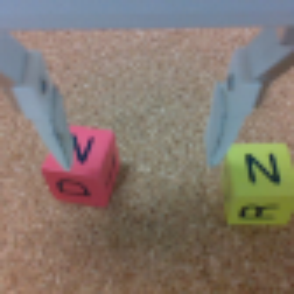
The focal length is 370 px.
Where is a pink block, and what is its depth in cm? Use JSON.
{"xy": [92, 176], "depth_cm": 20.7}
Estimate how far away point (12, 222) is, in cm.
23.0
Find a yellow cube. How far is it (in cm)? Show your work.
Position in the image: (257, 180)
Edges: (257, 145), (257, 222)
Apparent span = 222 - 145 = 77 px
Physical span ~ 4.4 cm
Distance = focal length * physical span / apparent span = 370 * 4.4 / 77 = 21.1 cm
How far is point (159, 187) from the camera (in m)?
0.241
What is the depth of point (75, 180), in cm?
21.2
